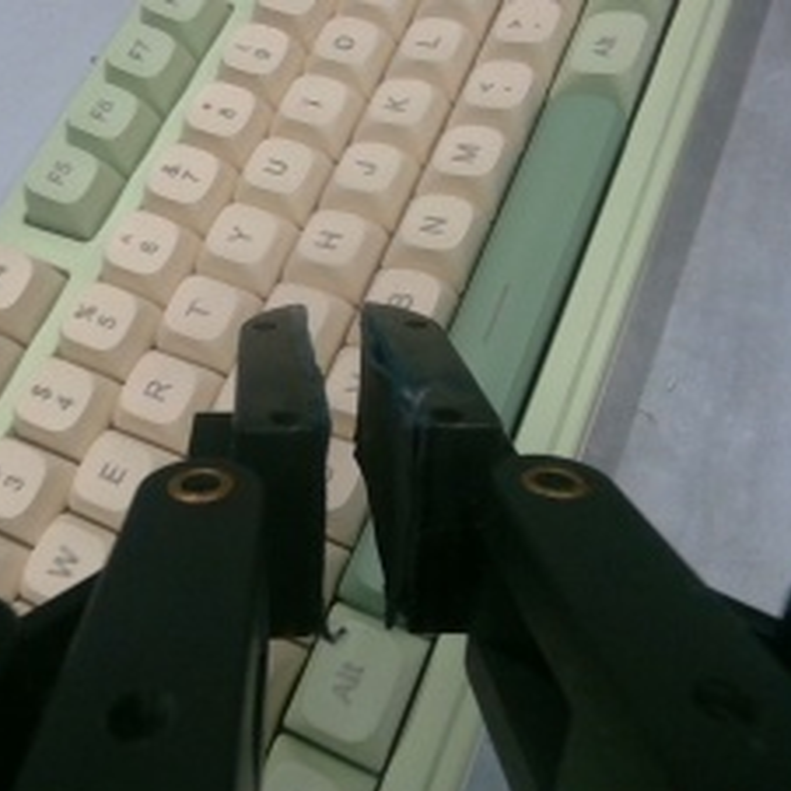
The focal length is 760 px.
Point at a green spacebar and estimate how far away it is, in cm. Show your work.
Location: (537, 236)
Edge pixels: (492, 234), (577, 268)
Apparent size = sqrt((577 - 492)**2 + (268 - 234)**2) = 92 px
Actual size ~ 1.8 cm
Distance from the camera = focal length * actual size / apparent size = 760 * 1.8 / 92 = 14.9 cm
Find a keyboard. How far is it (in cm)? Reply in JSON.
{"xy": [323, 155], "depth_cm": 16.8}
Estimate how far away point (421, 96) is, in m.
0.166
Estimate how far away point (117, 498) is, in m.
0.143
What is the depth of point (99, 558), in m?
0.139
